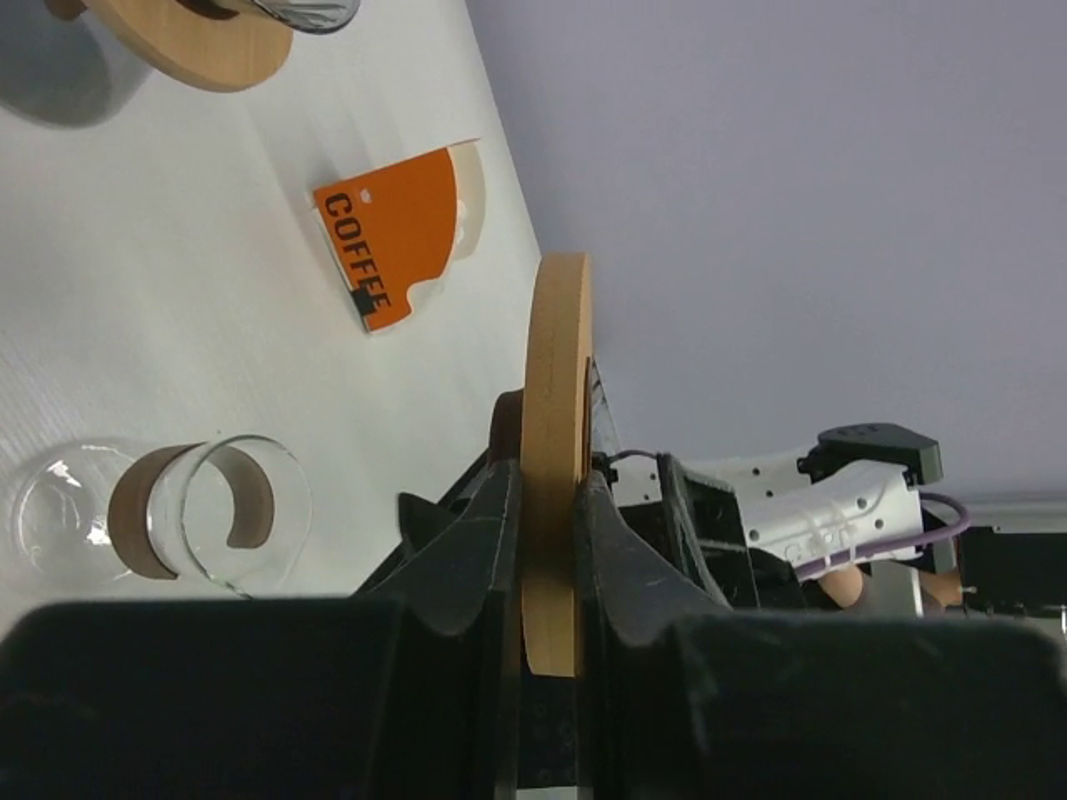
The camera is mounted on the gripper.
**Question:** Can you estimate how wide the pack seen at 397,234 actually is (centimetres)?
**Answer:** 13.0 cm

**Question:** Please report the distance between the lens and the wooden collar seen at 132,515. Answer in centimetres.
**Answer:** 29.3 cm

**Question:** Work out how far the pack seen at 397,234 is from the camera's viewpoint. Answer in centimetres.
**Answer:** 52.4 cm

